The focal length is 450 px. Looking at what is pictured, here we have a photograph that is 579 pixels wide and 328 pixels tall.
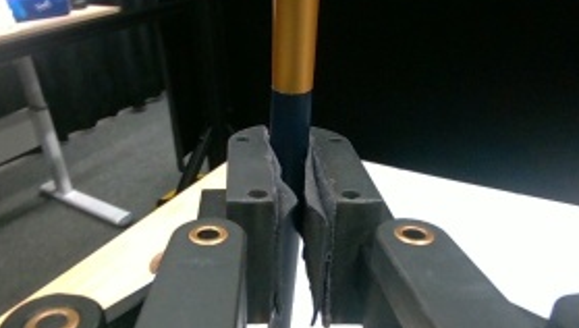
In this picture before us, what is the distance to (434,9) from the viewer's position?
34.23 inches

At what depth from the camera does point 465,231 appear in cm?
44.5

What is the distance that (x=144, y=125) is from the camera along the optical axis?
2422 millimetres

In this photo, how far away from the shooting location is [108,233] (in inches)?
61.76

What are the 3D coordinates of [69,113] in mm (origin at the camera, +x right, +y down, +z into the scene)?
(-1114, -258, 2209)

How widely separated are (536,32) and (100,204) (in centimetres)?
147.4

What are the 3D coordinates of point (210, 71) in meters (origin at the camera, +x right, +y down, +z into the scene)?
(-0.246, -0.284, 1.392)

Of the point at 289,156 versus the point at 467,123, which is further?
the point at 467,123

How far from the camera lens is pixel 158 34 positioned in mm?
1337

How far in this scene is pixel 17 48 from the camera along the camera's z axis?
3.258 feet

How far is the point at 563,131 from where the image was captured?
31.67 inches

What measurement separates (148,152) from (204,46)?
920mm

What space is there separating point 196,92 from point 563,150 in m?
1.038

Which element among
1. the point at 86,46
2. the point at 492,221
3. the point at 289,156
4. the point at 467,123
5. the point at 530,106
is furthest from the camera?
the point at 86,46

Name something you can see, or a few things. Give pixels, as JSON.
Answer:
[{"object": "pen", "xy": [293, 30]}]

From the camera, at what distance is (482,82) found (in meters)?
0.861

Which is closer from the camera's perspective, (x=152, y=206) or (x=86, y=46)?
(x=152, y=206)

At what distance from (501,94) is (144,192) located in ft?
4.526
